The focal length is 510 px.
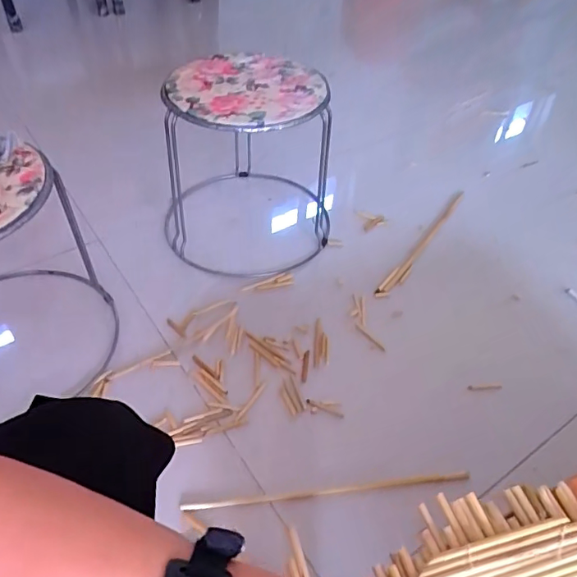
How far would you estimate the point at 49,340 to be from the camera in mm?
1054

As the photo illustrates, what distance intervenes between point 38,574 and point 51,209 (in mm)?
839

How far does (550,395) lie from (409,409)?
0.785ft

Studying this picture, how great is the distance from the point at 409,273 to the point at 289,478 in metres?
0.487

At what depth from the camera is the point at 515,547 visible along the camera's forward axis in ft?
1.389

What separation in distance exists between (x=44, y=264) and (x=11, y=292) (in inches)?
3.27

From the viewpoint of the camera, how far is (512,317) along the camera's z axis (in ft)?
3.152

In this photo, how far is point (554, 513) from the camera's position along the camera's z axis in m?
0.450

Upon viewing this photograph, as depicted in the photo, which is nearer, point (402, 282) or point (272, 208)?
point (402, 282)

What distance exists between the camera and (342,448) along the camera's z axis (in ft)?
2.528

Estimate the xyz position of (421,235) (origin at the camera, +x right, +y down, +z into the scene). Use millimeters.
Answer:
(293, -118, 1116)

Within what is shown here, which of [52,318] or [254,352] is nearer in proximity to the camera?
[254,352]

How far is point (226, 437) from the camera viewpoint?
75.5 centimetres

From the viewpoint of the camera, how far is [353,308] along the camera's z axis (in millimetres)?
950

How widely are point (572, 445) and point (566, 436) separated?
0.051ft

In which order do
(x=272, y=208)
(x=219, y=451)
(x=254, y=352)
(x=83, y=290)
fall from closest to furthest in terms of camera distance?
(x=219, y=451) < (x=254, y=352) < (x=83, y=290) < (x=272, y=208)

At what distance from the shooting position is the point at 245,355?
86.1cm

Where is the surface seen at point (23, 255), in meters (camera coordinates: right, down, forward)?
(-0.516, -0.064, 0.983)

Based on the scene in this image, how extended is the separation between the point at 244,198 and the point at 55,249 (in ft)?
1.690

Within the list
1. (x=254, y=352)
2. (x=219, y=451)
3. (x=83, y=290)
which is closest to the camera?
(x=219, y=451)

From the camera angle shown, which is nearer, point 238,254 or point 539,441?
point 539,441

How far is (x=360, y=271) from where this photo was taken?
1.006 m

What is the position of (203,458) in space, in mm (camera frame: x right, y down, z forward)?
(-121, 244, 726)
